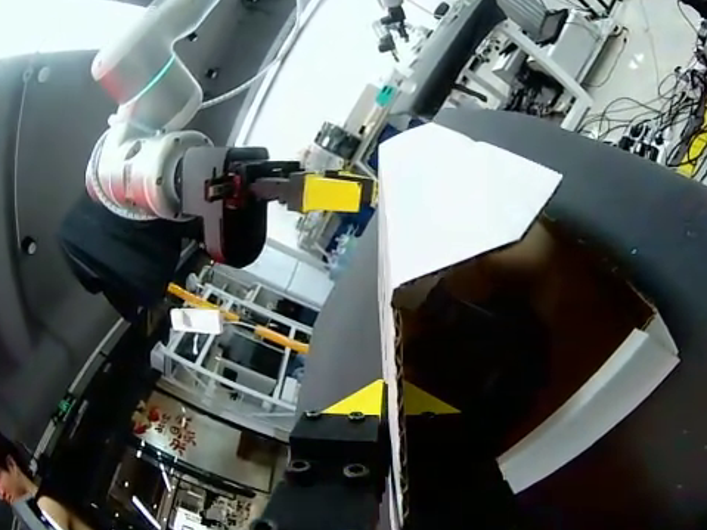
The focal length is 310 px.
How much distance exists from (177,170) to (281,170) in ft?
0.363

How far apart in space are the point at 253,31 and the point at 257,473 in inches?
242.95

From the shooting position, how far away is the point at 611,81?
93.2 cm

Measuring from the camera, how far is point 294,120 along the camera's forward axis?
4.439 meters

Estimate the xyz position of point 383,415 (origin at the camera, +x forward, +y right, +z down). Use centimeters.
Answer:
(8.9, 0.8, 4.7)

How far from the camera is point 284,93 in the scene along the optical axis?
4198mm

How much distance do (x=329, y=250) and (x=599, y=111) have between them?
4.326m

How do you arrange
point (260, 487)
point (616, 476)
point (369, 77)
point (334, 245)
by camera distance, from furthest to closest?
1. point (334, 245)
2. point (369, 77)
3. point (260, 487)
4. point (616, 476)

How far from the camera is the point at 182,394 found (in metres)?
2.885

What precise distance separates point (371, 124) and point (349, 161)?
63.5cm

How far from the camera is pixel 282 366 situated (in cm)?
323.1

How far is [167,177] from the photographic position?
26.0 centimetres

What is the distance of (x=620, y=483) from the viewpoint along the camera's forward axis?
0.193 ft

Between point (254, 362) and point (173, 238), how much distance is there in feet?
8.234

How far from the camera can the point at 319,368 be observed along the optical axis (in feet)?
1.891

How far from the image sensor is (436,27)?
10.142 ft

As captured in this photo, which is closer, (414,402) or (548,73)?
(414,402)

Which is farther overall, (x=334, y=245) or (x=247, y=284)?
(x=334, y=245)

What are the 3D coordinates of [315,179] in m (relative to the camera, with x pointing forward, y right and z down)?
(0.206, -0.027, -0.058)

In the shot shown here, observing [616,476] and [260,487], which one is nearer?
[616,476]

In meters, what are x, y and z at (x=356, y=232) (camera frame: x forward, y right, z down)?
(4.723, 0.041, -0.493)

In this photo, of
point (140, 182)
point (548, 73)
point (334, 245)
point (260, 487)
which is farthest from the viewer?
point (334, 245)

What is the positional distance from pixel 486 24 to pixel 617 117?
702mm
